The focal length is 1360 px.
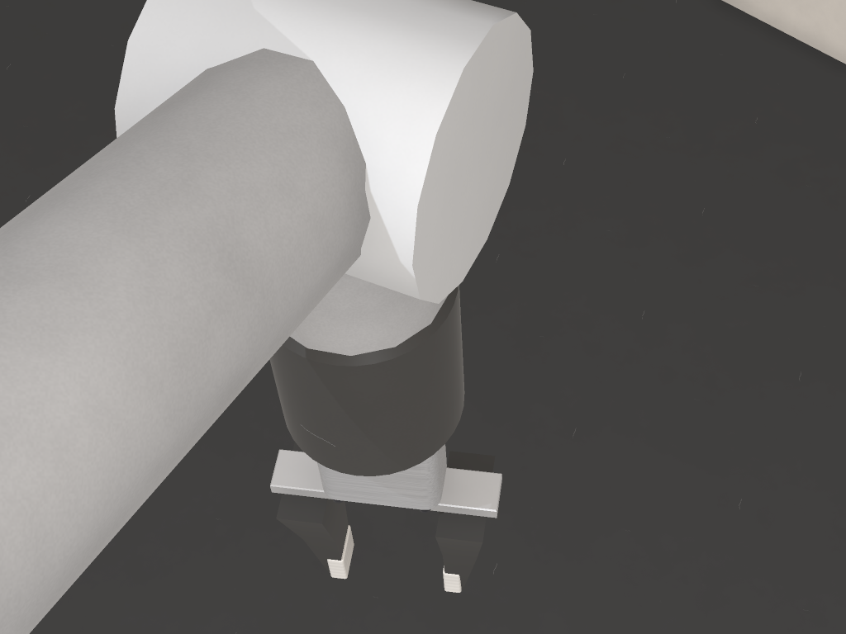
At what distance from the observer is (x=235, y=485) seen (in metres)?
1.937

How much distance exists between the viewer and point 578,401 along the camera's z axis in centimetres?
202.3

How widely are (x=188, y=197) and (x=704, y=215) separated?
204.8cm

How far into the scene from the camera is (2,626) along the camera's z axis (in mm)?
230

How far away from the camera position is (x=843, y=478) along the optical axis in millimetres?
1931

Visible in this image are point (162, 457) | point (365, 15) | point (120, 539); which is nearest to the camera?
point (162, 457)

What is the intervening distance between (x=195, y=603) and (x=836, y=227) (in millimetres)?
1194

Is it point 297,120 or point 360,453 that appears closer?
point 297,120

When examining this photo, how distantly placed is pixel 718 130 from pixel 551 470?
2.569 ft

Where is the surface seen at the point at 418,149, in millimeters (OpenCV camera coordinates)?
(-1, -40, 324)

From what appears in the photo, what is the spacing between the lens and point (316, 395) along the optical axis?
0.430 m

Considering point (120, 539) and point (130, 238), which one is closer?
point (130, 238)

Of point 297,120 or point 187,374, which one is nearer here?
point 187,374

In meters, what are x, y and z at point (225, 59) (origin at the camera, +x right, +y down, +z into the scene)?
(-0.049, -0.064, 0.339)

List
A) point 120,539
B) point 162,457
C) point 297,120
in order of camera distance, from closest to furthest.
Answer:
point 162,457 < point 297,120 < point 120,539

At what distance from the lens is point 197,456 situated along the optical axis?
197.1cm

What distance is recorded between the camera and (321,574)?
72.60 inches

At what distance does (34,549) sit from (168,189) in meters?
0.084

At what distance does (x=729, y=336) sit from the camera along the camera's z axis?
6.885 ft

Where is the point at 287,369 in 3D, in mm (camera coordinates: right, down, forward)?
(-43, 17, 429)

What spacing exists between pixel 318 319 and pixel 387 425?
58mm

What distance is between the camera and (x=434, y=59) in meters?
0.327

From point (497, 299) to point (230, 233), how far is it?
1.872m
